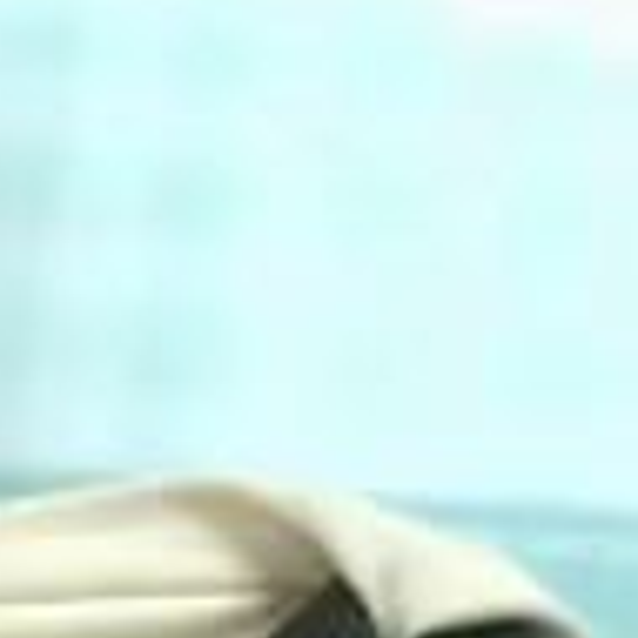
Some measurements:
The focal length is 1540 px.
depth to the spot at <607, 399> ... 26.6 inches.
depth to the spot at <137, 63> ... 28.5 inches.
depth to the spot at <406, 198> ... 27.8 inches.
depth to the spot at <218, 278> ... 27.0 inches.
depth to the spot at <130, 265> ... 27.0 inches.
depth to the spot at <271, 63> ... 28.7 inches.
